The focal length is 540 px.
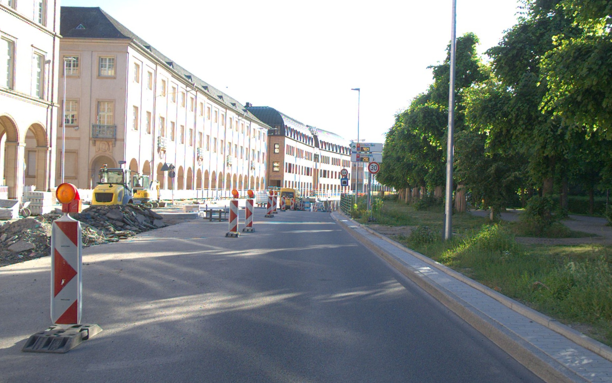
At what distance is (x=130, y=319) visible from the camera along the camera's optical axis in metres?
6.48

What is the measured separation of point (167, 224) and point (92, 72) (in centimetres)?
2922

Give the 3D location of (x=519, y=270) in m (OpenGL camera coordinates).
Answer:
(3.30, -1.16, -8.32)

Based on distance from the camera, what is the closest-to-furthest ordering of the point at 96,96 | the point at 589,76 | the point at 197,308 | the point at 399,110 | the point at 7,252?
the point at 197,308 < the point at 7,252 < the point at 589,76 < the point at 96,96 < the point at 399,110

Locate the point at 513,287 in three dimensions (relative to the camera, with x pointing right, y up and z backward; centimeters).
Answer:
(292, -128, -760)

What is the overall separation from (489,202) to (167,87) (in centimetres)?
3862

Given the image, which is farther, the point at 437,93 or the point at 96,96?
the point at 96,96

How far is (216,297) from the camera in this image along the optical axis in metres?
7.86

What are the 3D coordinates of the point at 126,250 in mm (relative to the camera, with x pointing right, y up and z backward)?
(-4485, -1405, -13547)

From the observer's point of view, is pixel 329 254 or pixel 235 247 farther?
pixel 235 247

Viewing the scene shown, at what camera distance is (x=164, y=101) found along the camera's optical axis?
55486 millimetres

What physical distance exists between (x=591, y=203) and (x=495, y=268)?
147 feet

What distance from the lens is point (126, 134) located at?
46.3 m

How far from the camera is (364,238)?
58.5ft

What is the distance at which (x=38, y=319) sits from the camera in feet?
20.8

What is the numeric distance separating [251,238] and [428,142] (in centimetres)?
2617

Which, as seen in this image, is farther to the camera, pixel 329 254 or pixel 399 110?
pixel 399 110

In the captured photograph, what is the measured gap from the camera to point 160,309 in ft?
23.2

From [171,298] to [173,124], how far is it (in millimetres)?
53967

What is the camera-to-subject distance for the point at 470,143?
1093 inches

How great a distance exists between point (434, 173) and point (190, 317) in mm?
37260

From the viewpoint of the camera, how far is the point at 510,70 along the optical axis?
2160 cm

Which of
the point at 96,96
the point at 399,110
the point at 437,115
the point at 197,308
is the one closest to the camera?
the point at 197,308
